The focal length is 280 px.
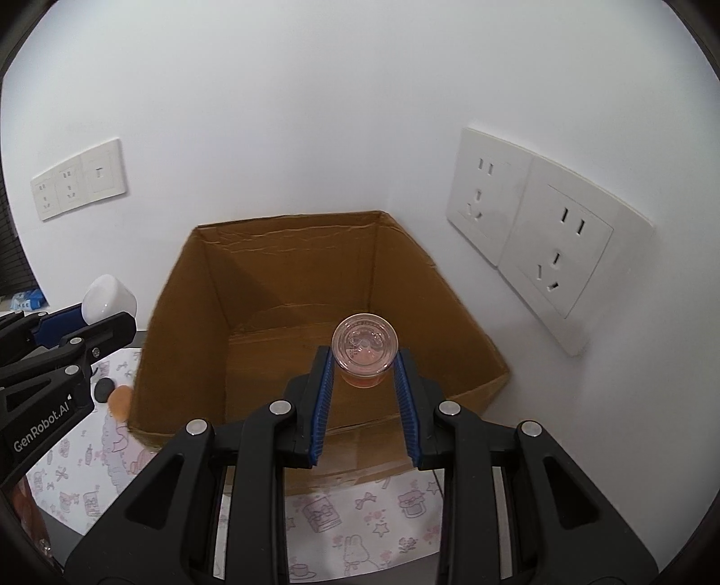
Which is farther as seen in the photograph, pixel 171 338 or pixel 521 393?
pixel 171 338

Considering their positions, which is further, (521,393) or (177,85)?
(177,85)

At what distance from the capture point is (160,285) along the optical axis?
400mm

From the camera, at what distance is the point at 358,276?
0.456 m

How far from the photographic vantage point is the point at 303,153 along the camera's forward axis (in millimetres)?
337

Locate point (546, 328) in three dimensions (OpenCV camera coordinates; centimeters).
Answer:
(11.5, 2.7, 14.4)

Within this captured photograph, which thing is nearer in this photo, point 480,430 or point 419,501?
point 480,430

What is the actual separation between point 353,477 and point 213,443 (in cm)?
23.8

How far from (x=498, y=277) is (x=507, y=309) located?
2.5 centimetres

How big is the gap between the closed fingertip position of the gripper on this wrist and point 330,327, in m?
0.365

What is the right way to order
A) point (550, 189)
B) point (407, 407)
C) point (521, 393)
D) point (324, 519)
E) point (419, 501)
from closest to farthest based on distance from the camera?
1. point (407, 407)
2. point (550, 189)
3. point (521, 393)
4. point (324, 519)
5. point (419, 501)

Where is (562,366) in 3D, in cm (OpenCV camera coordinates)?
(12.1, 5.0, 13.1)

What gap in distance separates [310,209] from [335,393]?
27.2 cm

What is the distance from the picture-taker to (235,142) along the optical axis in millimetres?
303

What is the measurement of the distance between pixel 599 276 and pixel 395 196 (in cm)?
31.5

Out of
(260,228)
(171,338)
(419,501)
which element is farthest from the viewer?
(260,228)

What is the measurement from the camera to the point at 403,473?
303mm

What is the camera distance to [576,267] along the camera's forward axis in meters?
0.114

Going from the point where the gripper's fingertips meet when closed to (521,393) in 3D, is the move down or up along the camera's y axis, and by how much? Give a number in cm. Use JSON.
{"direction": "down", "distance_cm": 4.4}

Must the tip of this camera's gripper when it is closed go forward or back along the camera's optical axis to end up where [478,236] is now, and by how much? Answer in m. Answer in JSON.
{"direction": "forward", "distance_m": 0.070}

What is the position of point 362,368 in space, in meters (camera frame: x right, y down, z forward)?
(0.000, 0.037, 0.117)

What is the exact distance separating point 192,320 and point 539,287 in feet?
1.138

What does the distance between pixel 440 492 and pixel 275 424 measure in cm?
34.0

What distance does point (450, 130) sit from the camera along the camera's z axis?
0.713ft

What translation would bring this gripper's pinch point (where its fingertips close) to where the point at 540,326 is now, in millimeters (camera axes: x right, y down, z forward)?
(113, -9, 21)

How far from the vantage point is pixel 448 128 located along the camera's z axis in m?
0.220

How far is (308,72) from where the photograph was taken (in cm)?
26.8
